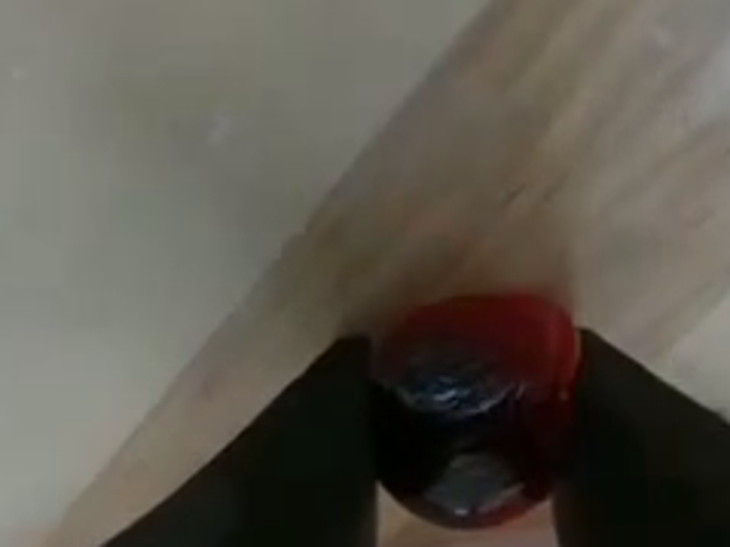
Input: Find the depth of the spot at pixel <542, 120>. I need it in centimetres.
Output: 9.4
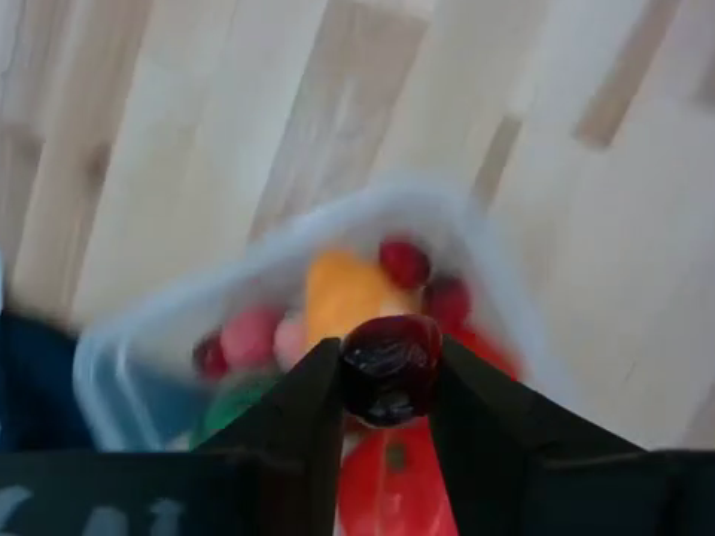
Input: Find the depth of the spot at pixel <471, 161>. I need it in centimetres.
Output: 21.3
